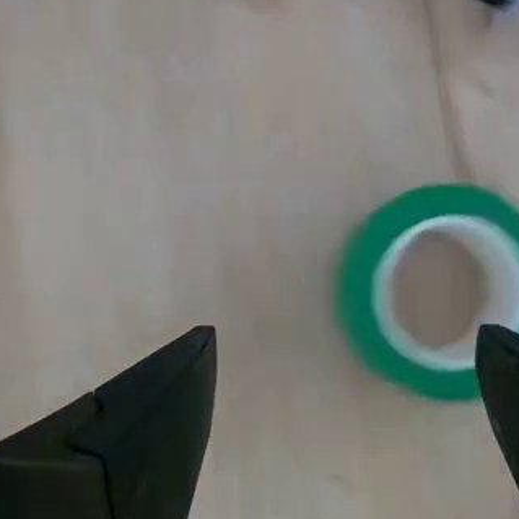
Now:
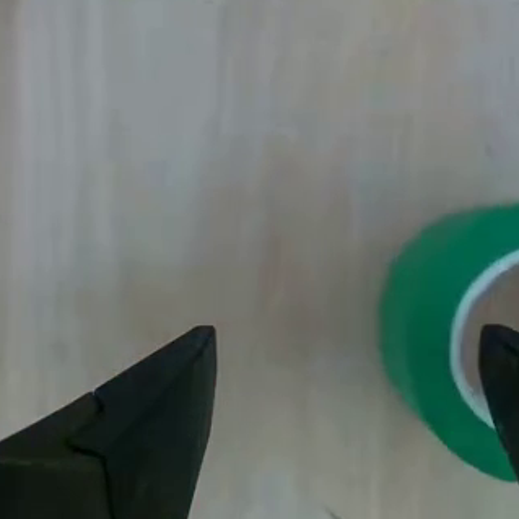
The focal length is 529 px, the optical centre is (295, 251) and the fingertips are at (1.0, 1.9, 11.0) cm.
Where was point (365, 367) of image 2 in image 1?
[329, 340]
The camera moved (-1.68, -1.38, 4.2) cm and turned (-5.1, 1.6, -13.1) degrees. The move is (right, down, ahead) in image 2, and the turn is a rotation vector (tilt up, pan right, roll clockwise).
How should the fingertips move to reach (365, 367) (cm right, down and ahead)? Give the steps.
Same point in image 1: (329, 340)
Lens distortion: small
With the camera's turn undone = (329, 340) rotated by (5.1, -1.6, 13.1) degrees = (299, 296)
Disparity in y = 296 − 367 = -71 px
Pixels from centre = 296 − 251 = 45 px
Depth = (focal length × move down − pixels from centre × move ahead) ÷ disparity = (529 × (-1.38) − 45 × 4.2) ÷ (-71) = (-730.02 − 189) ÷ (-71) = -919.02 ÷ (-71) = 12.9 cm
Right of the camera = (x − centre x) × depth ÷ focal length = (365 − 295) × 12.9 ÷ 529 = 1.7 cm
Down from the camera = (y − centre y) × depth ÷ focal length = (367 − 251) × 12.9 ÷ 529 = 2.8 cm
Offset = (right, down, depth) − fingertips = (1.7, 2.8, 12.9) − (1.0, 1.9, 11.0) = (0.7, 0.9, 1.9) cm
Between the fingers? no
